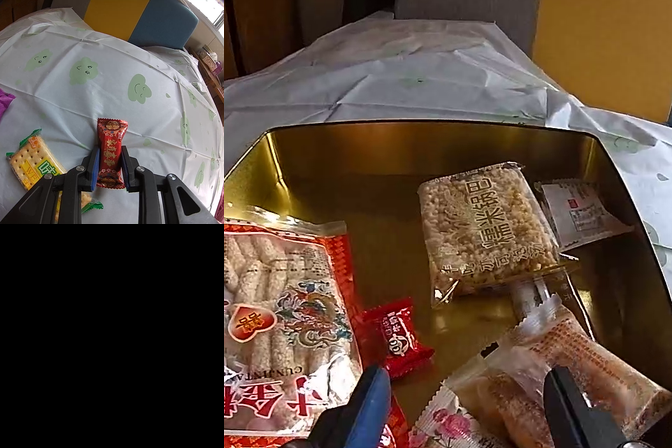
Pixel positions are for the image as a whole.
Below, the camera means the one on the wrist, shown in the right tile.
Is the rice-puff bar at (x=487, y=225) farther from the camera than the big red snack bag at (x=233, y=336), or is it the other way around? The rice-puff bar, I'd say.
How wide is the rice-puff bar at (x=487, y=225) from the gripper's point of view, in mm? 75 mm or so.
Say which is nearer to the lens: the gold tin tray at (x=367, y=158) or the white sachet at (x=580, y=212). Closer: the white sachet
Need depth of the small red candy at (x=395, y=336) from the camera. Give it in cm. I'd estimate 19.6 cm.
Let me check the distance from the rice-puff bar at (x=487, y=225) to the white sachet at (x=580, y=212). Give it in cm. That's roughly 6.6 cm.
